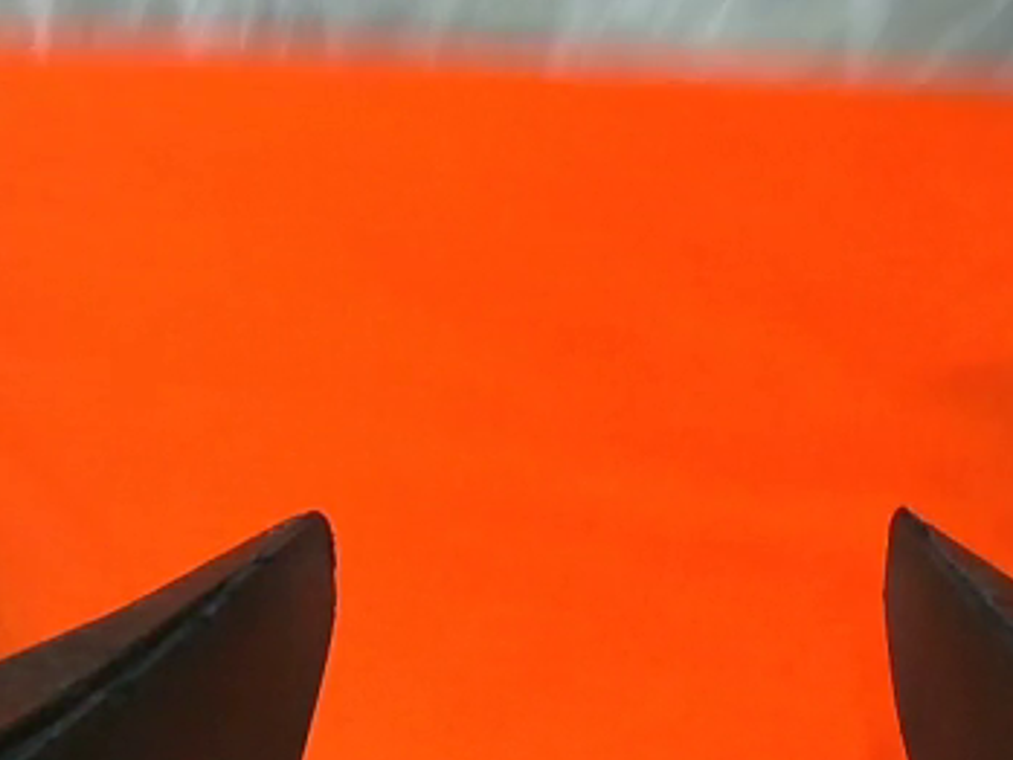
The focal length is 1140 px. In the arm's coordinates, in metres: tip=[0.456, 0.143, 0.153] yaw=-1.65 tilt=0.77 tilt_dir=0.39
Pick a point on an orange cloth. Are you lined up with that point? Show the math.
Orange cloth: pixel (610, 352)
Where the gripper would land if lowered vertically: (855, 378)
Gap right in the image ≈ -0.062 m
Gap up in the image ≈ 0.002 m
Image right, in the arm's axes = (cos(yaw), sin(yaw)) = (cos(-1.65), sin(-1.65)) = (-0.079, -0.997)
Image up, in the arm's axes = (-sin(yaw), cos(yaw)) = (0.997, -0.079)
Move = gap right × image right + gap up × image up = -0.062 × (-0.079, -0.997) + 0.002 × (0.997, -0.079) = (0.007, 0.062) m
Goal = tip + move = (0.456, 0.143) + (0.007, 0.062) = (0.463, 0.205) m
Length of the move = √(0.007² + 0.062²) = 0.062 m
Lined up (within 0.02 m)? 0.062 ≥ 0.02, so no
